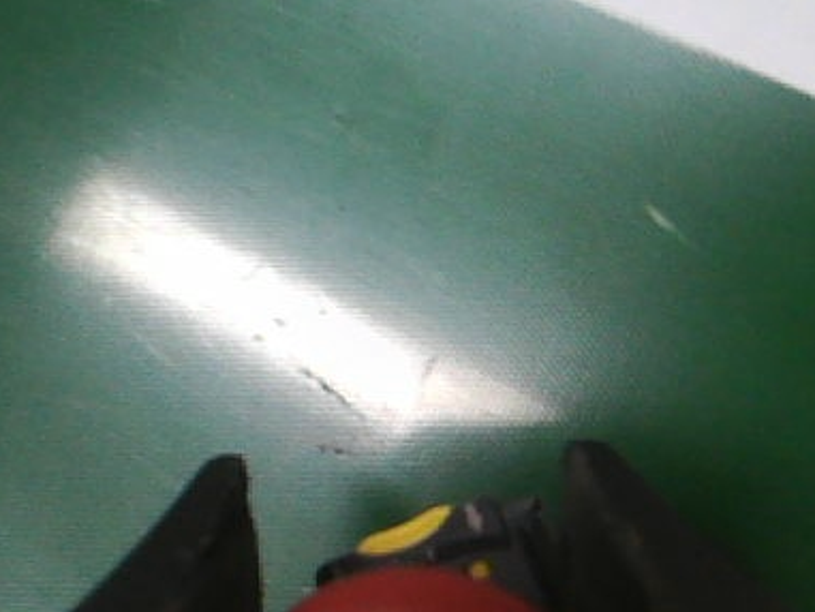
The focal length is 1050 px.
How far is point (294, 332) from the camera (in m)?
0.175
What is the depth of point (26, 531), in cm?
17.4
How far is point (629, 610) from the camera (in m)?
0.087
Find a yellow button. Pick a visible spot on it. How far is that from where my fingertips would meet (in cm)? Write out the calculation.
Where the fingertips would meet: at (424, 536), depth: about 11.7 cm
Yellow button: at (420, 527), depth: about 11.7 cm
Ahead = object depth - fingertip depth = 11.7 - 11.7 = 0.0 cm
Right of the fingertips: about -0.1 cm
Down from the fingertips: about -0.1 cm
Total distance = sqrt(ahead^2 + right^2 + down^2) = sqrt(0.0^2 + (-0.1)^2 + (-0.1)^2) = 0.1 cm
